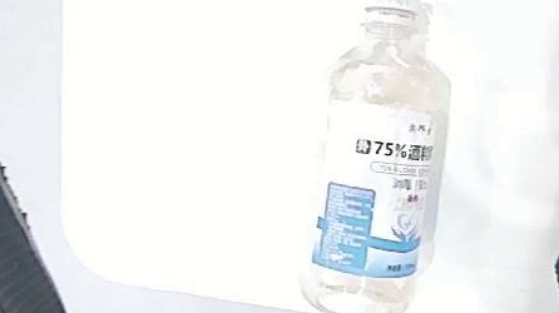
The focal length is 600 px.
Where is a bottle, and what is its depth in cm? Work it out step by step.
Location: (386, 90)
Edge pixels: (324, 145), (442, 162)
Size in the image = √((442 - 324)² + (162 - 145)²) = 119 px
Actual size ≈ 6.6 cm
Distance from the camera = focal length · actual size / size in the image = 600 · 6.6 / 119 = 33.3 cm
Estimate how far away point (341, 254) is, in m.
0.317
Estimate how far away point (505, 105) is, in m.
0.351
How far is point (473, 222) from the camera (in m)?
0.360
